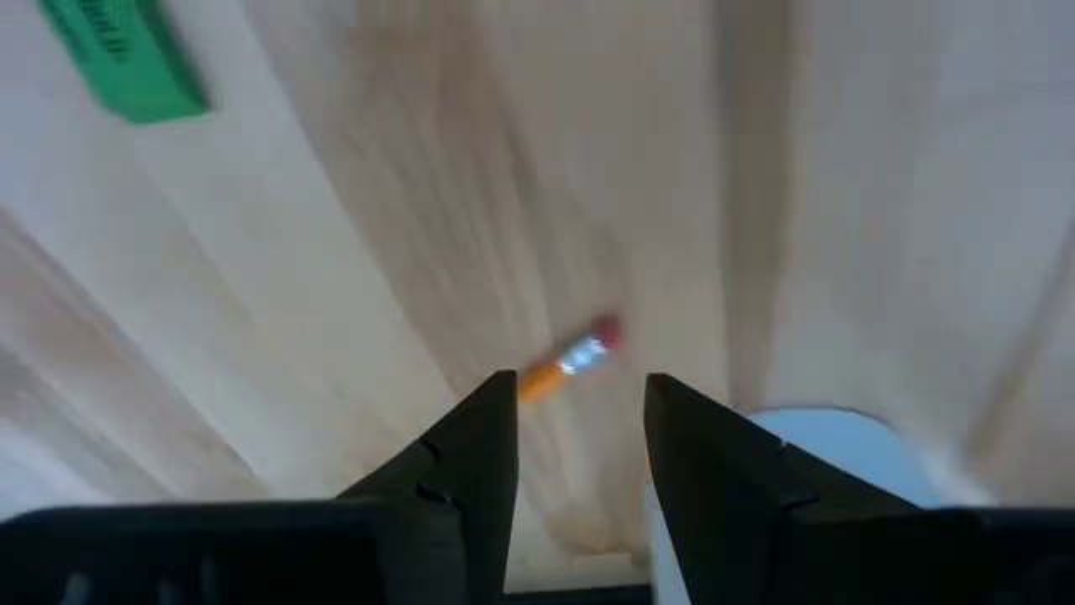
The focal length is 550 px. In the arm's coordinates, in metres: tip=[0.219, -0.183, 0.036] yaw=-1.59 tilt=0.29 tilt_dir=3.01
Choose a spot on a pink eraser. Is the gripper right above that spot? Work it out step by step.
Pink eraser: pixel (607, 331)
Where the gripper would land: (585, 277)
Error right in the picture ≈ 0.007 m
Error up in the picture ≈ -0.019 m
Picture right, in the arm's axes = (cos(yaw), sin(yaw)) = (cos(-1.59), sin(-1.59)) = (-0.019, -1.000)
Picture up, in the arm's axes = (-sin(yaw), cos(yaw)) = (1.000, -0.019)
Move = error right × picture right + error up × picture up = 0.007 × (-0.019, -1.000) + (-0.019) × (1.000, -0.019) = (-0.019, -0.007) m
Target = tip + move = (0.219, -0.183) + (-0.019, -0.007) = (0.200, -0.190) m
Length of the move = √((-0.019)² + (-0.007)²) = 0.02025 m
Lined up (within 0.02 m)? 0.02025 ≥ 0.02, so no
